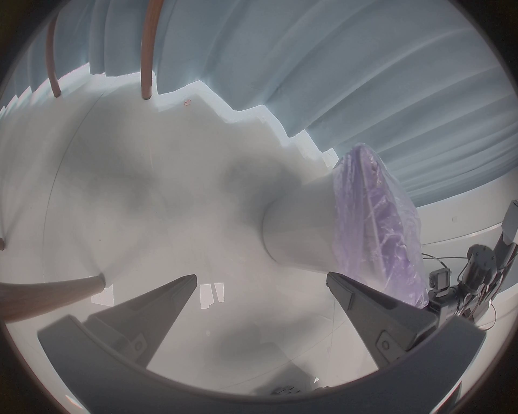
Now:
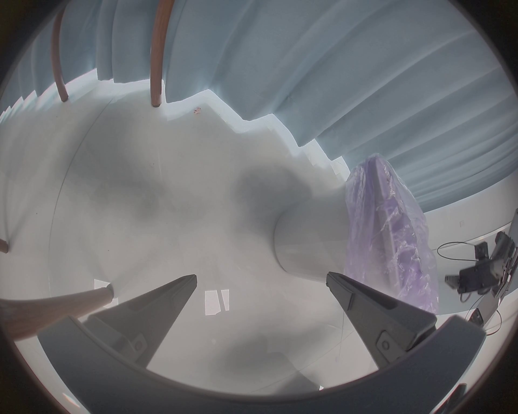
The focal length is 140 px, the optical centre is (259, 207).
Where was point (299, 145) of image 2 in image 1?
[289, 135]
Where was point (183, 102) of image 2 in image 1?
[174, 93]
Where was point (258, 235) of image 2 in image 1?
[248, 225]
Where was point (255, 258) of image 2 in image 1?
[245, 247]
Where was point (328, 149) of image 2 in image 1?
[318, 140]
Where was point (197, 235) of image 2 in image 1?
[186, 225]
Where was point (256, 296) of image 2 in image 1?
[246, 285]
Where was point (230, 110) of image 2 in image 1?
[220, 101]
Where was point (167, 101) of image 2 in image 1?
[159, 92]
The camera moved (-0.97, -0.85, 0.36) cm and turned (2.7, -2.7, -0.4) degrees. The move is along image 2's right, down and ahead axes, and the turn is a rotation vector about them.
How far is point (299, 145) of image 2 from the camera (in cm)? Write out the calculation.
In image 1: (289, 135)
Lens distortion: too large to triangulate
Estimated depth ≈ 43.7 cm
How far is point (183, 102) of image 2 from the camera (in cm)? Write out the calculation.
In image 1: (174, 93)
Lens distortion: too large to triangulate
Estimated depth ≈ 29.4 cm
